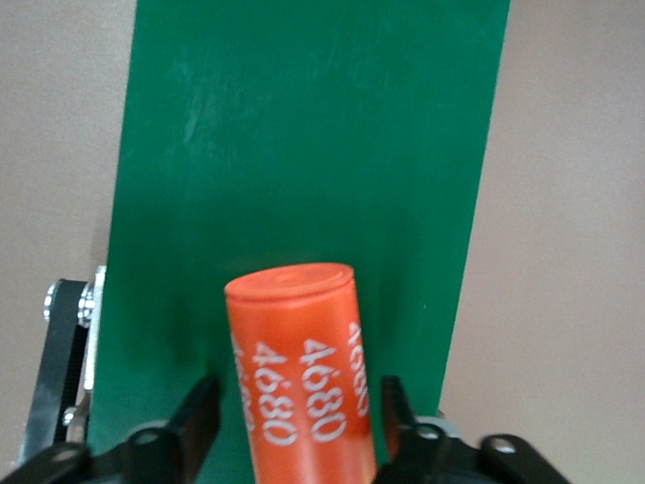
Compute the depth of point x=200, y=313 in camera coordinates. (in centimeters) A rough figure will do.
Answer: The depth is 15 cm.
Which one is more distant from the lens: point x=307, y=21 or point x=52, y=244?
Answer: Point x=52, y=244 is farther.
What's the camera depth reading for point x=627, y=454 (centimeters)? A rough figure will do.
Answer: It's roughly 33 cm from the lens.
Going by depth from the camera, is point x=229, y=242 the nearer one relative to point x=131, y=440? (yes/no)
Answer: no
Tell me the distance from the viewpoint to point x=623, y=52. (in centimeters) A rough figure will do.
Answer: Somewhere near 29 cm.
